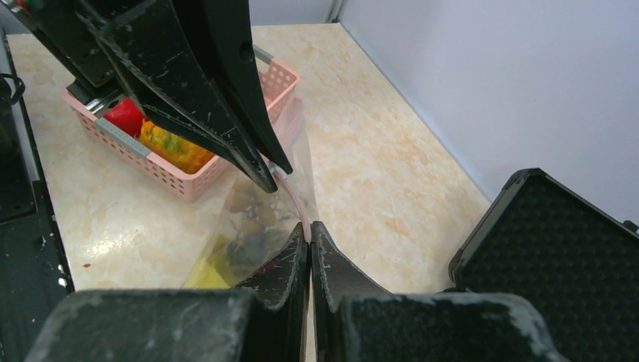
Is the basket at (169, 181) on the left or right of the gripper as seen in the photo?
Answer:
left
